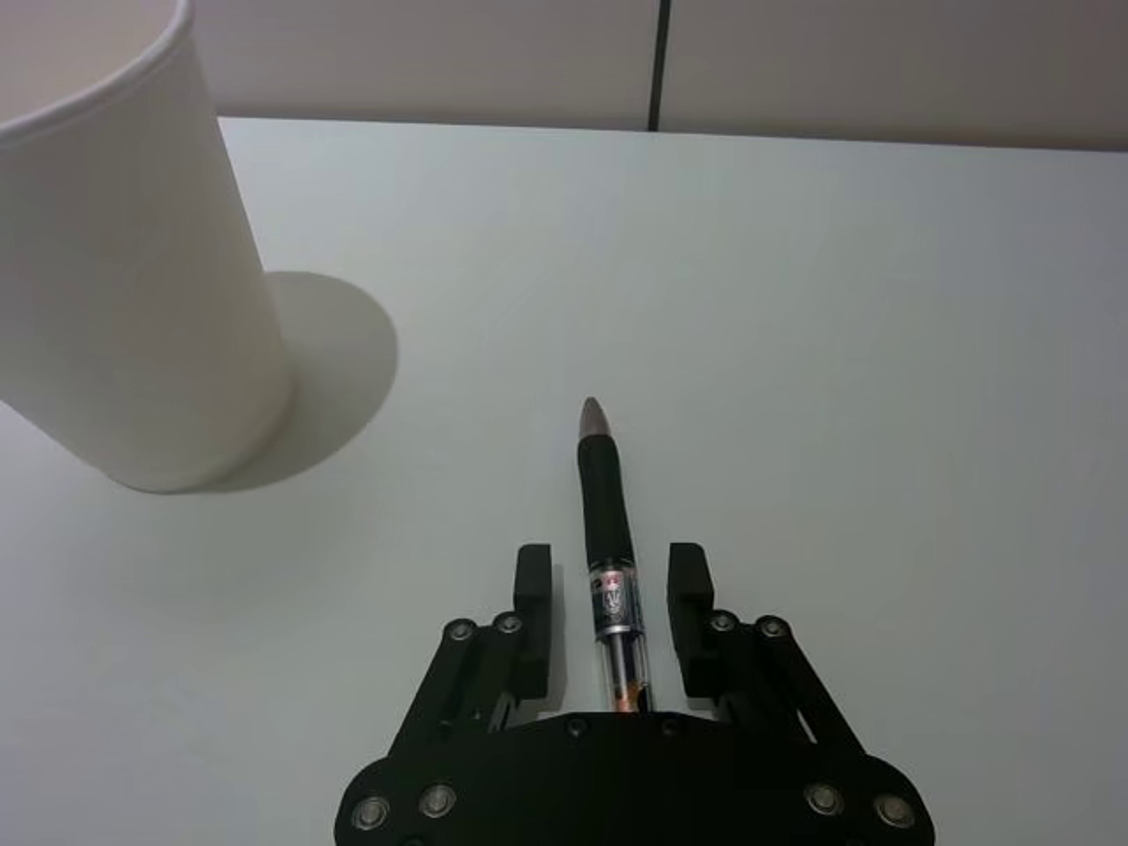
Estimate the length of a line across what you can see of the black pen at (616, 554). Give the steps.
Actual size ≈ 1.2 cm
Opposite edges: (588, 558), (633, 553)
Size in pixels = √((633 − 588)² + (558 − 553)²) = 45 px
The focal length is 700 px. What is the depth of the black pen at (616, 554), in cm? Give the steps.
Depth = focal length × actual size ÷ size in pixels = 700 × 1.2 ÷ 45 = 18.7 cm
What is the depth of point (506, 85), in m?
0.307
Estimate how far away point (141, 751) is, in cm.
15.8
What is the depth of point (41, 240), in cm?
12.2
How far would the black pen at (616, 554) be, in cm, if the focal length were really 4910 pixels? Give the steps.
Depth = focal length × actual size ÷ size in pixels = 4910 × 1.2 ÷ 45 = 130.9 cm
